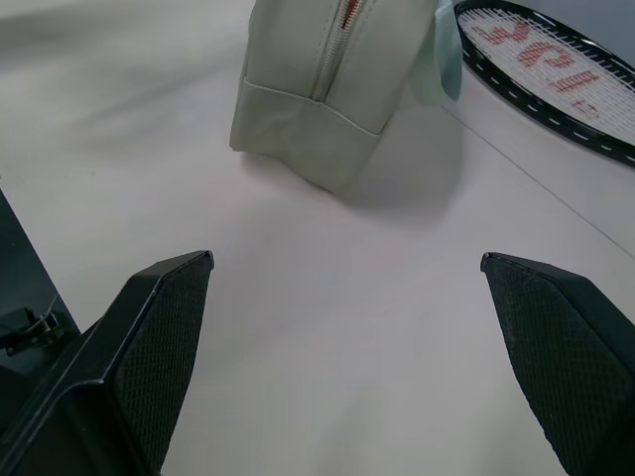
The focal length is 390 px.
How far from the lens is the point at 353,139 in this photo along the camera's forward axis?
0.255 m

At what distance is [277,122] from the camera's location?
26.2cm

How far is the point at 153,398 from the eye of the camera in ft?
0.215

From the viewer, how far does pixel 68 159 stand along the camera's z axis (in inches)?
10.94

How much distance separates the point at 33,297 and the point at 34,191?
78mm

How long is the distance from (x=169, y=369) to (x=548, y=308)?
0.238ft

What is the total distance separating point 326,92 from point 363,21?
0.044m

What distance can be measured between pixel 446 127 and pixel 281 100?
21.8 centimetres

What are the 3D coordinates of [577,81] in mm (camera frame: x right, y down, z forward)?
(338, -199, 497)

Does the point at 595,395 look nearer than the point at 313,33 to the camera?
Yes

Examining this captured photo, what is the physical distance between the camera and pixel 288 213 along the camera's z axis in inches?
11.40

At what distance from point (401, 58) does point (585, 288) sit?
0.590 ft

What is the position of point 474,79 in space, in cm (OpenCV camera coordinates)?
(19.1, -18.7, 46.3)

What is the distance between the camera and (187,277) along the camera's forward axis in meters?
0.082

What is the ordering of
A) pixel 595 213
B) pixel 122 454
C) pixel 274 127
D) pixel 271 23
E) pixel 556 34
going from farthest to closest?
pixel 556 34 → pixel 595 213 → pixel 274 127 → pixel 271 23 → pixel 122 454

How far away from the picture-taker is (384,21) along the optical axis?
8.28 inches

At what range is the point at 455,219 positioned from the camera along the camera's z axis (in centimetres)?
31.9

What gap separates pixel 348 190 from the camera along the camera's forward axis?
0.313 m

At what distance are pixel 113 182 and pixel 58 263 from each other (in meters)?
0.068

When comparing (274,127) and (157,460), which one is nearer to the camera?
(157,460)

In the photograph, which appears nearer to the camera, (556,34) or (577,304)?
(577,304)

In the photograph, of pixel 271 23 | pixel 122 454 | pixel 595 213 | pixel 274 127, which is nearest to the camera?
pixel 122 454

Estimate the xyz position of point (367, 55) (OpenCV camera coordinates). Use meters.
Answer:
(0.030, -0.102, 0.219)
